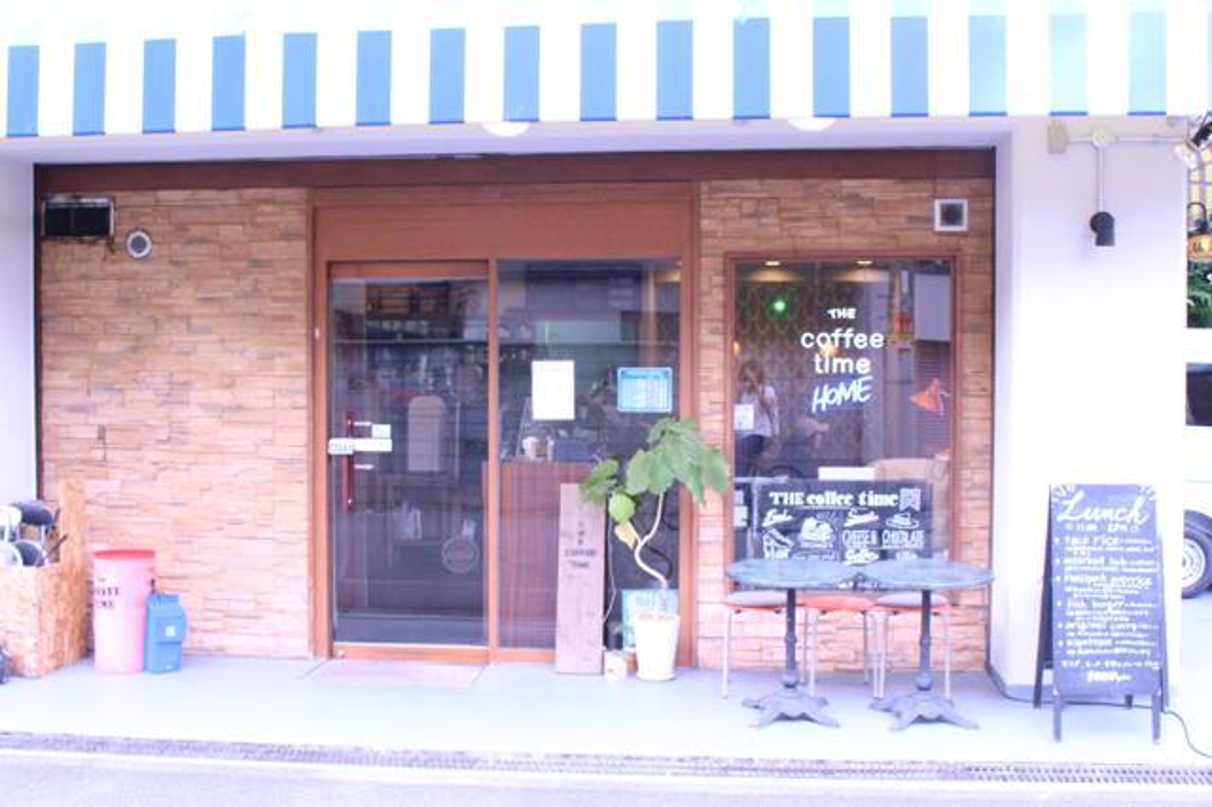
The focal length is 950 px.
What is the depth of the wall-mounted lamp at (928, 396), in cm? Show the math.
Edges: (911, 396), (944, 412)
Real size ≈ 22.2 cm
Size in pixels = √((944 - 911)² + (412 - 396)²) = 37 px
Depth = focal length × real size / size in pixels = 950 × 22.2 / 37 = 570.0 cm
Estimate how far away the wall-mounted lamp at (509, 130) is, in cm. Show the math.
Edges: (481, 126), (529, 126)
Real size ≈ 26.0 cm
Size in pixels = 529 - 481 = 48 px
Depth = focal length × real size / size in pixels = 950 × 26.0 / 48 = 514.6 cm
